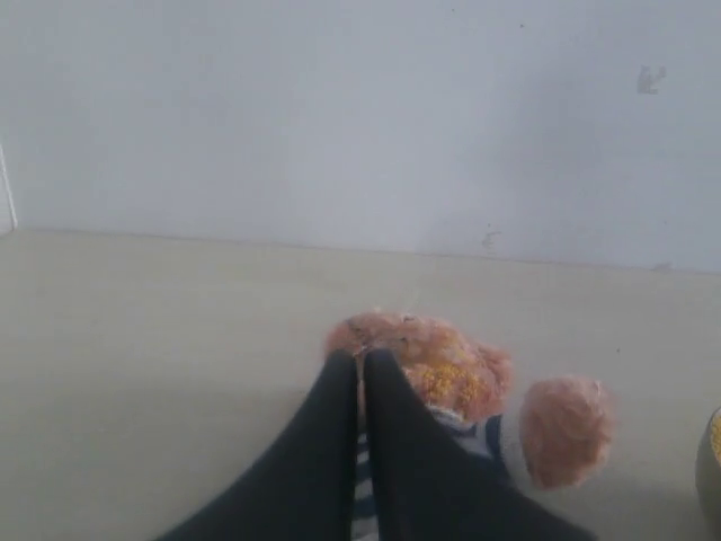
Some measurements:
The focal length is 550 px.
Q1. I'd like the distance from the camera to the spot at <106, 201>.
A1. 68.4cm

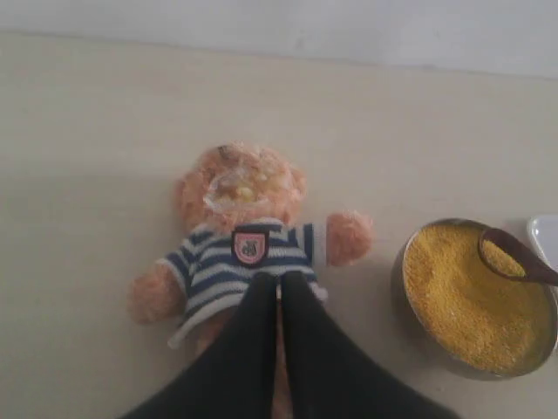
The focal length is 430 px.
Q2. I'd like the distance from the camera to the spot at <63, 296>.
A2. 39.6cm

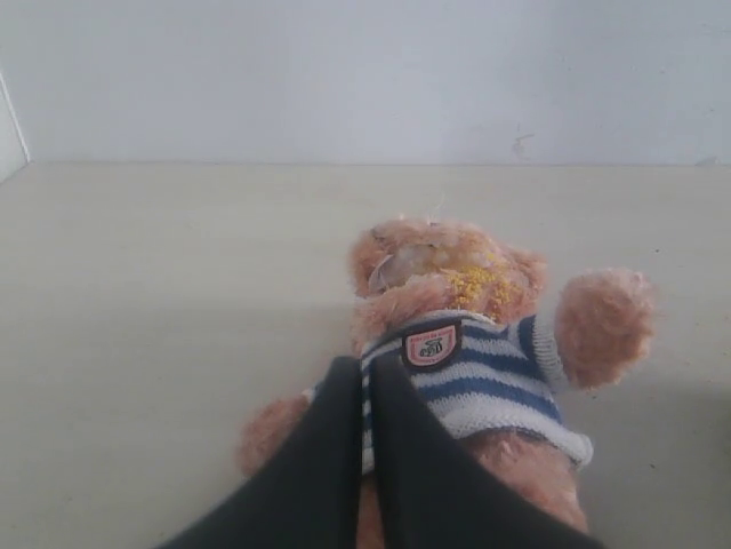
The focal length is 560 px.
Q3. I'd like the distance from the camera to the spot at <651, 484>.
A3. 30.9cm

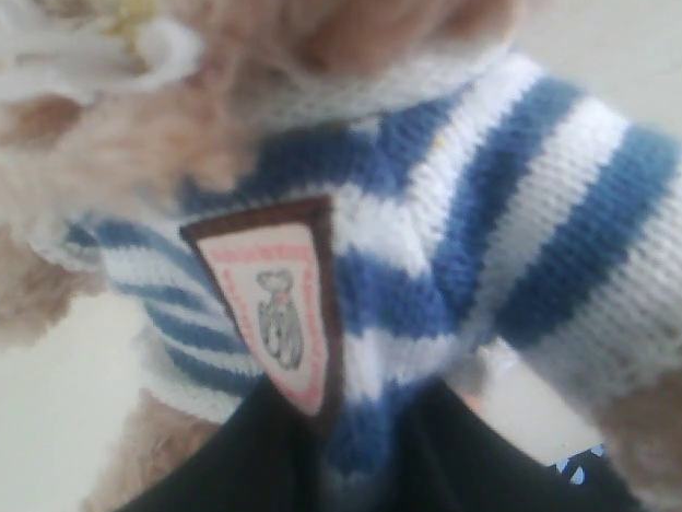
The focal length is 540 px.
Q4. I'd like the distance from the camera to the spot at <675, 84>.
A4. 21.3cm

